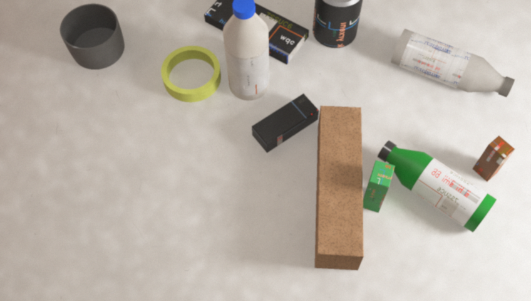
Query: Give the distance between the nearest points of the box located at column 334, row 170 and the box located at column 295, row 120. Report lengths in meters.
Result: 0.01
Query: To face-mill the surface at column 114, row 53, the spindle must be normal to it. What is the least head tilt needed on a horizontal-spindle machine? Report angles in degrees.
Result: 3
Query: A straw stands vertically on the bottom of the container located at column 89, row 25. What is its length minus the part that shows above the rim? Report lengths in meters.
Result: 0.05
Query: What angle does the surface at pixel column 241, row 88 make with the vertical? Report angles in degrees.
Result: 0
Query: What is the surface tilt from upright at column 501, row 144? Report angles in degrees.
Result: 90
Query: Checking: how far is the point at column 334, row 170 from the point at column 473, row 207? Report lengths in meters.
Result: 0.19
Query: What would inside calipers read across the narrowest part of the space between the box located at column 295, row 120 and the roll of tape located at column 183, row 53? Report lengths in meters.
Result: 0.10
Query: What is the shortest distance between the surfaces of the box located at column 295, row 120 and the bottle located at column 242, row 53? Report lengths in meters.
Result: 0.05
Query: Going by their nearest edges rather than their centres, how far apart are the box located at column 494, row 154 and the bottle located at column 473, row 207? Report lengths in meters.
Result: 0.04
